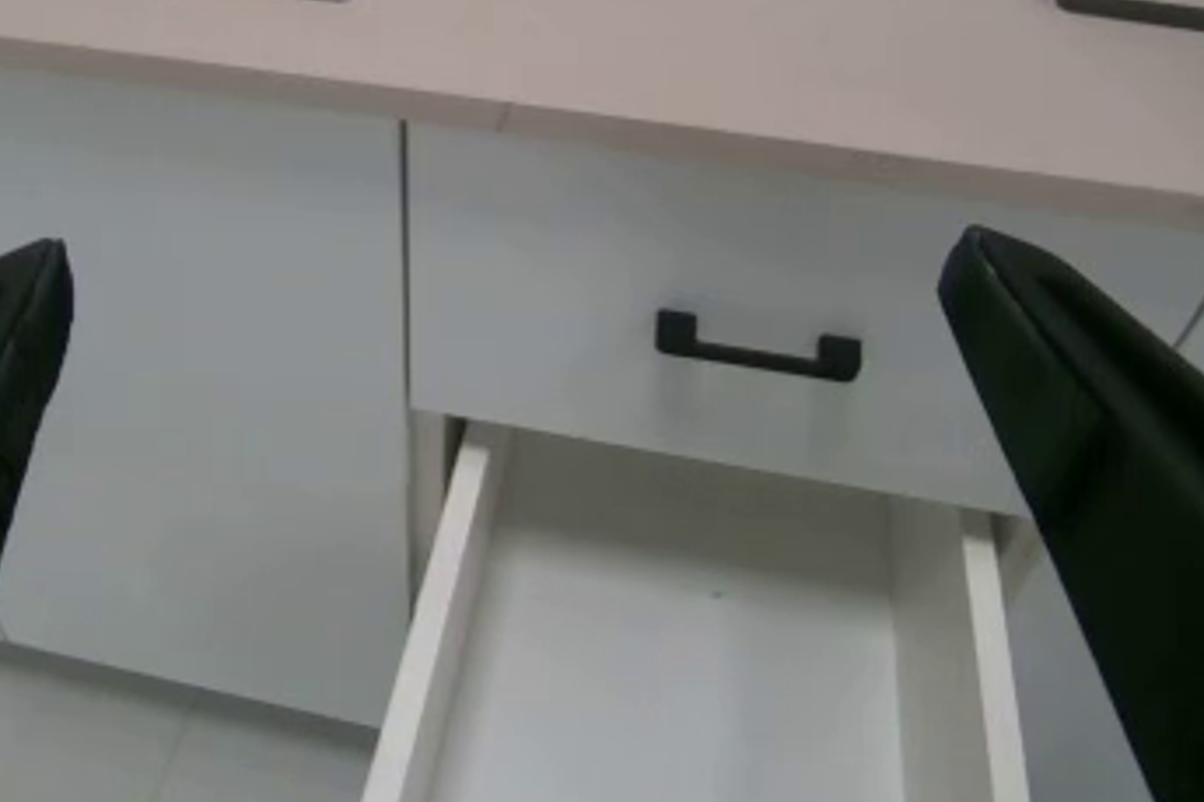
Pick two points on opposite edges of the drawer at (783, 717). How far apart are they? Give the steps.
Physical span: about 32.6 cm
Edges: (408, 651), (1021, 760)
Span in pixels = sqrt((1021 - 408)^2 + (760 - 651)^2) = 623 px
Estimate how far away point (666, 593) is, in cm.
79.8
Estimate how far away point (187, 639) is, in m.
0.93
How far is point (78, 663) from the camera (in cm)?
110.4
